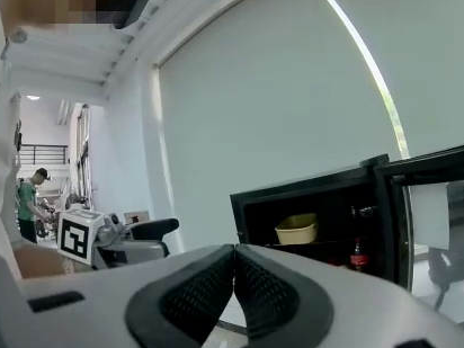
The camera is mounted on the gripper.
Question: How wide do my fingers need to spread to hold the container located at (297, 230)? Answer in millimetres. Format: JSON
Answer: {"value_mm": 115}

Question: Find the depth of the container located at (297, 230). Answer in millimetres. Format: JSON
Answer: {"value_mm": 430}

